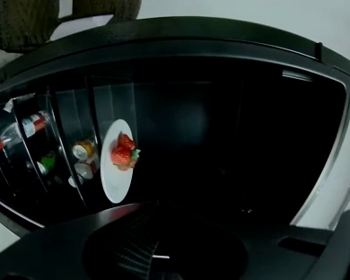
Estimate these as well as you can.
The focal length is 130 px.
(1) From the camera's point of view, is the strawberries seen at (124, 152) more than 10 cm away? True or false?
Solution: true
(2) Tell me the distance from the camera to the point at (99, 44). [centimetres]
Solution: 9.1 cm
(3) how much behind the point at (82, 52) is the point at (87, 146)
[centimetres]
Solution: 27.8 cm
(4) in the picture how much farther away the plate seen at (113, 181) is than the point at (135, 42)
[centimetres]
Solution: 11.9 cm
